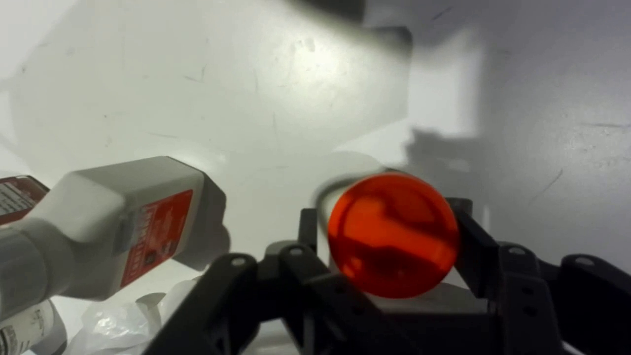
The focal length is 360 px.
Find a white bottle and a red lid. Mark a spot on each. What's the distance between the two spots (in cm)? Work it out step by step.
White bottle: pixel (132, 216), depth ≈ 15.8 cm
Red lid: pixel (395, 237), depth ≈ 14.4 cm
Gap in the image plane ≈ 11.2 cm
Depth gap = 15.8 - 14.4 = 1.4 cm
Total distance = √(gap in the image plane² + depth gap²) = √(11.2² + 1.4²) = 11.3 cm
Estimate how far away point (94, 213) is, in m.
0.146
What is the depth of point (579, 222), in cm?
17.5
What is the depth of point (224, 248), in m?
0.223
